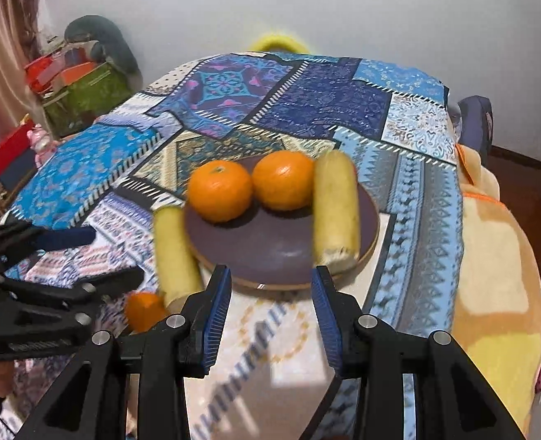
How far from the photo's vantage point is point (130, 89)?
4.396 feet

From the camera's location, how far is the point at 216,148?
0.352m

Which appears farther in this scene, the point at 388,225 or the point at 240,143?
the point at 240,143

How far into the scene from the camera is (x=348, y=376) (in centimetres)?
6.4

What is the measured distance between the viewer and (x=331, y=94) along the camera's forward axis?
1.324ft

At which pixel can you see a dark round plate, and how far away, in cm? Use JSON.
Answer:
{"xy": [277, 248], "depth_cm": 22.9}

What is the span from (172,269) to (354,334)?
161 millimetres

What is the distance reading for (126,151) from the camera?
1.049ft

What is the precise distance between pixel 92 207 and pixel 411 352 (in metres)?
0.354

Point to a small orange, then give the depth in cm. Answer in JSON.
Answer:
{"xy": [145, 310], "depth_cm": 17.5}

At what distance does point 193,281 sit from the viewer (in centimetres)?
19.0

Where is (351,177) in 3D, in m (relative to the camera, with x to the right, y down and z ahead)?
(0.068, -0.035, 0.205)

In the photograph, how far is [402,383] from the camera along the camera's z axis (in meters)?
0.049

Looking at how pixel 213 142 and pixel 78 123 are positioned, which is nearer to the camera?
pixel 213 142

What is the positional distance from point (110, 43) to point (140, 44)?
195 mm

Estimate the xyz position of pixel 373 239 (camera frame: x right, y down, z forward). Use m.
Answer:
(0.091, 0.017, 0.212)

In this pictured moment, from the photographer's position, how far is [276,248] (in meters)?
0.229

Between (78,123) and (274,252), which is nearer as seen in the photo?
(274,252)

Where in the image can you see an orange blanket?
[495,252]

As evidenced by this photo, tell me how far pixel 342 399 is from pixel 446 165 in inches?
12.62
